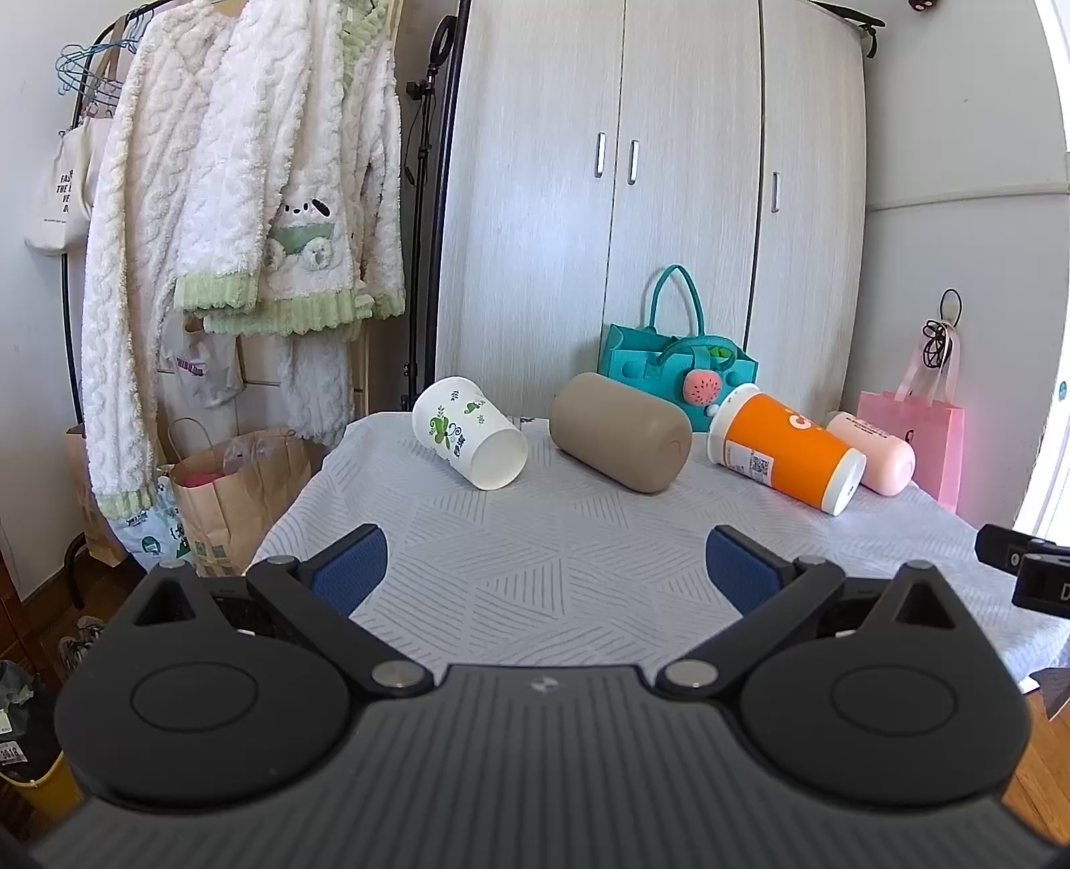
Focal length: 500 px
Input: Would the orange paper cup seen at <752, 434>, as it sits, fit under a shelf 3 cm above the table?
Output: no
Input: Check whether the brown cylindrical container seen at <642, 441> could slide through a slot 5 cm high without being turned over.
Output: no
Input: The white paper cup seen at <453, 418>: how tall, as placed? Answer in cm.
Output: approx. 6 cm
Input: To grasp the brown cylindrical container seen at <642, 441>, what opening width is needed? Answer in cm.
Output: approx. 7 cm
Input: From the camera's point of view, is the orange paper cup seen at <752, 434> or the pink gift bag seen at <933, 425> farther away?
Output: the pink gift bag
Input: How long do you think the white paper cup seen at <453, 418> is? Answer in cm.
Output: approx. 10 cm
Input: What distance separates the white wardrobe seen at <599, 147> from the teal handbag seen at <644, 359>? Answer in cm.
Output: approx. 47 cm
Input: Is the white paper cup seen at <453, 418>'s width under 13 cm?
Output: yes
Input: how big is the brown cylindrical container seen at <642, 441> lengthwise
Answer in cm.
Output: approx. 12 cm
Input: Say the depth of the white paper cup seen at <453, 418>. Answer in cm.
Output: approx. 38 cm
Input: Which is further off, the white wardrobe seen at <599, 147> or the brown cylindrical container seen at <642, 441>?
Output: the white wardrobe
